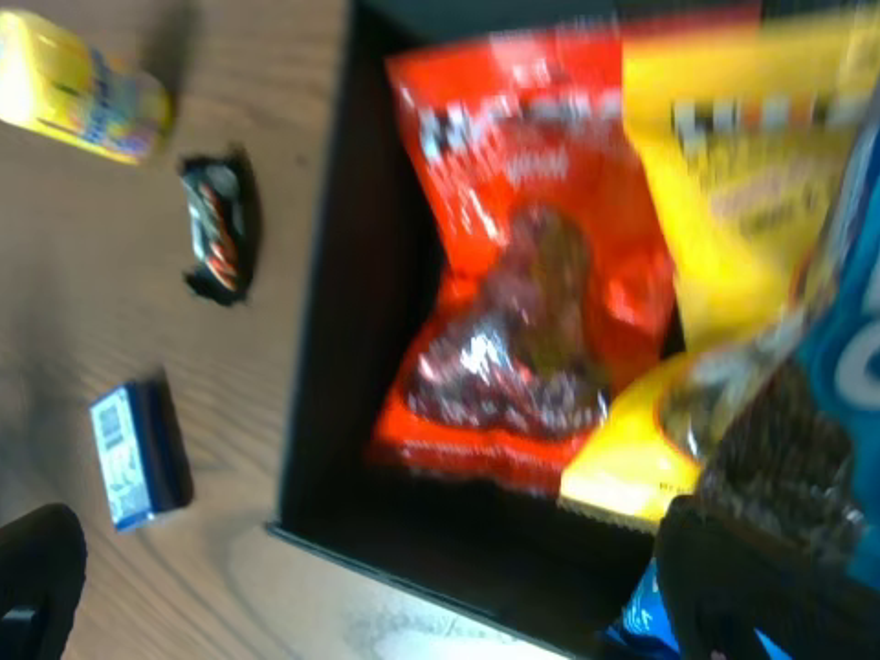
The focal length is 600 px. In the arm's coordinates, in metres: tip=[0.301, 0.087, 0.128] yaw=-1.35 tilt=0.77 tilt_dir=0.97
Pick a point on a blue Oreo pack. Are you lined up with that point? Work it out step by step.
Blue Oreo pack: at (873, 354)
Going straight down, the gripper lands at: (554, 474)
Offset right in the image ~ 0.072 m
Offset up in the image ~ 0.032 m
Image right, in the arm's axes = (cos(yaw), sin(yaw)) = (cos(-1.35), sin(-1.35)) = (0.219, -0.976)
Image up, in the arm's axes = (-sin(yaw), cos(yaw)) = (0.976, 0.219)
Move = offset right * image right + offset up * image up = 0.072 * (0.219, -0.976) + 0.032 * (0.976, 0.219) = (0.047, -0.063) m
New position = tip + move = (0.301, 0.087) + (0.047, -0.063) = (0.348, 0.024) m
Length of the move = sqrt(0.047**2 + (-0.063)**2) = 0.079 m
Lined up (within 0.02 m)? 0.079 >= 0.02, so no
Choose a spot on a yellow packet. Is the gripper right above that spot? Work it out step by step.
Yellow packet: at (743, 98)
Going straight down, the gripper lands at: (554, 474)
Offset right in the image ~ 0.055 m
Offset up in the image ~ 0.107 m
Image right, in the arm's axes = (cos(yaw), sin(yaw)) = (cos(-1.35), sin(-1.35)) = (0.219, -0.976)
Image up, in the arm's axes = (-sin(yaw), cos(yaw)) = (0.976, 0.219)
Move = offset right * image right + offset up * image up = 0.055 * (0.219, -0.976) + 0.107 * (0.976, 0.219) = (0.116, -0.030) m
New position = tip + move = (0.301, 0.087) + (0.116, -0.030) = (0.417, 0.057) m
Length of the move = sqrt(0.116**2 + (-0.030)**2) = 0.120 m
Lined up (within 0.02 m)? 0.120 >= 0.02, so no
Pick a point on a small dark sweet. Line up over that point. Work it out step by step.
Small dark sweet: at (217, 176)
Going straight down, the gripper lands at: (554, 474)
Offset right in the image ~ -0.176 m
Offset up in the image ~ 0.135 m
Image right, in the arm's axes = (cos(yaw), sin(yaw)) = (cos(-1.35), sin(-1.35)) = (0.219, -0.976)
Image up, in the arm's axes = (-sin(yaw), cos(yaw)) = (0.976, 0.219)
Move = offset right * image right + offset up * image up = -0.176 * (0.219, -0.976) + 0.135 * (0.976, 0.219) = (0.093, 0.201) m
New position = tip + move = (0.301, 0.087) + (0.093, 0.201) = (0.394, 0.288) m
Length of the move = sqrt(0.093**2 + 0.201**2) = 0.221 m
Lined up before the move (within 0.02 m)? 0.221 >= 0.02, so no
